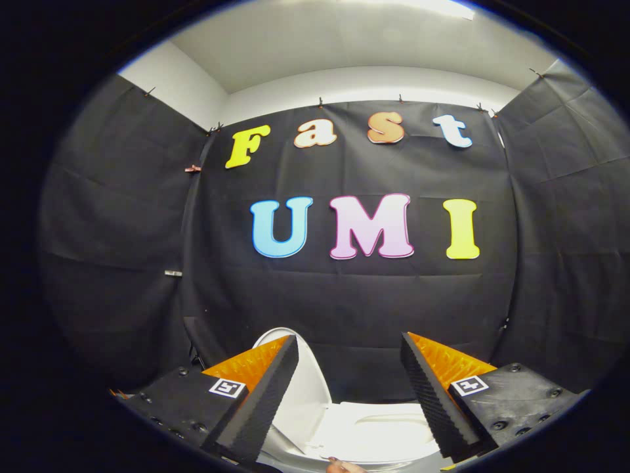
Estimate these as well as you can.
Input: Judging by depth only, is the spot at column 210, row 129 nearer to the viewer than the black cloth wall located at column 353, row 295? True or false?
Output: False.
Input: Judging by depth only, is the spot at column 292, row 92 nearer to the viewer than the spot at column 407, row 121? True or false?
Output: False.
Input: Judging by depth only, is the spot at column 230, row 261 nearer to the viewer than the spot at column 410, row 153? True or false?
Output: False.
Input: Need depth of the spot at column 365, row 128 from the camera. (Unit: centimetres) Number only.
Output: 104.8
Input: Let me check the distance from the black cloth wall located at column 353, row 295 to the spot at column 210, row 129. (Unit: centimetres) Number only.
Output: 196.1
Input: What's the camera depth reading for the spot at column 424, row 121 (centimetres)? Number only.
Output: 95.7
